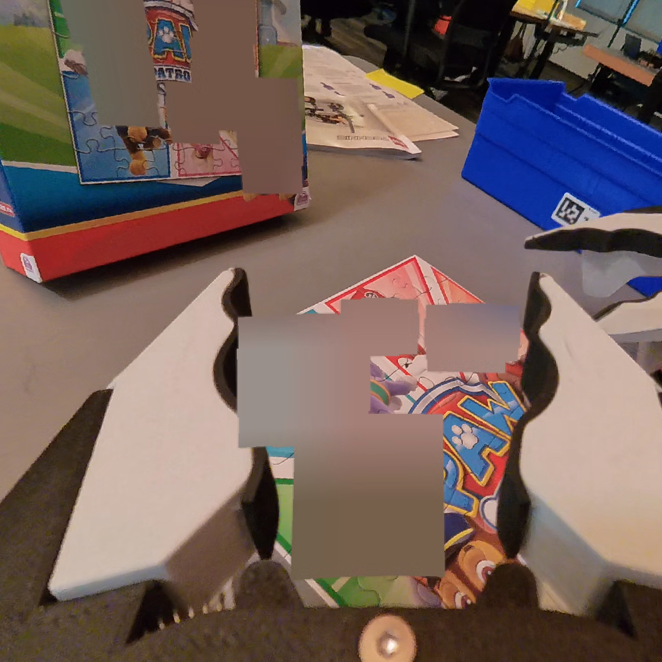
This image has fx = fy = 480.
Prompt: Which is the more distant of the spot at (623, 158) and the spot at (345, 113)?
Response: The spot at (345, 113).

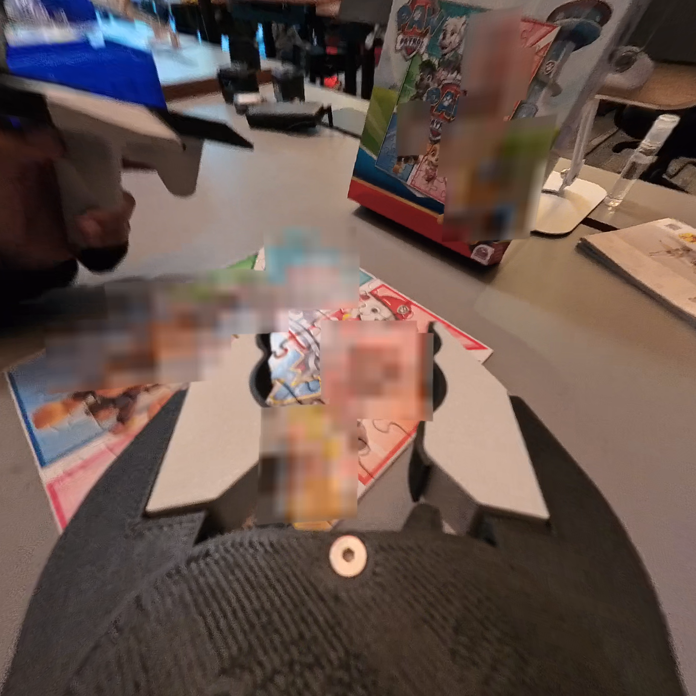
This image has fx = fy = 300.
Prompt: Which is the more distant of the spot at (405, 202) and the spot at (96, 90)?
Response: The spot at (96, 90).

